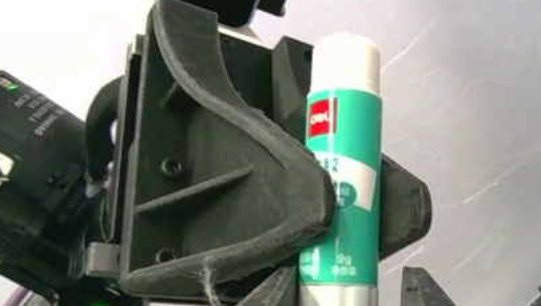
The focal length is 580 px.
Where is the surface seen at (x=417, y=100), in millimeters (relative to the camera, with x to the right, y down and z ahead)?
(164, -58, 634)

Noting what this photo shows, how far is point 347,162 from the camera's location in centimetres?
13.8

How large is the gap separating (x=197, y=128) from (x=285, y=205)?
65 mm

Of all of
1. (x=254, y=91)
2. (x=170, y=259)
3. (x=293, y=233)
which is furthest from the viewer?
(x=254, y=91)

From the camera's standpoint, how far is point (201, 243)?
174 millimetres

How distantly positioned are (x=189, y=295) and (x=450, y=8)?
1.717 ft

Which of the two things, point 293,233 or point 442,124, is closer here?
point 293,233

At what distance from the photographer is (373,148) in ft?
0.460

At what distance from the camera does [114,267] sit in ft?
0.613

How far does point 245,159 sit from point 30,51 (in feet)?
1.718

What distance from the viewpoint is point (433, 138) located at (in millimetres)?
646

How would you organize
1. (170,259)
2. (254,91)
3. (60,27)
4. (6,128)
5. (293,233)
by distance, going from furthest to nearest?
(60,27) > (6,128) > (254,91) > (170,259) > (293,233)

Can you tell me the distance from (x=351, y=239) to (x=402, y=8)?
20.52 inches

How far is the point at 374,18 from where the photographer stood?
0.611 meters

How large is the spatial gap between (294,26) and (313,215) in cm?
50.8

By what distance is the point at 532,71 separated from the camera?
2.052ft

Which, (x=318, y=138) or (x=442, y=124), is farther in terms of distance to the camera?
(x=442, y=124)

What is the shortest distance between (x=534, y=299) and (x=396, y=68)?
13.24 inches

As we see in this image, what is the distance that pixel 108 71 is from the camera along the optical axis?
62.6cm

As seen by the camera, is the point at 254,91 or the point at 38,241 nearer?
the point at 254,91

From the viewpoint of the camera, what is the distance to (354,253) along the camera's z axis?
131 mm

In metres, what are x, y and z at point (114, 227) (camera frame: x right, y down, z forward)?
(-0.050, 0.025, 0.199)

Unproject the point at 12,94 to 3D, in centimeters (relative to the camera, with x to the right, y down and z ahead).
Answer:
(-10.6, -2.3, 26.9)
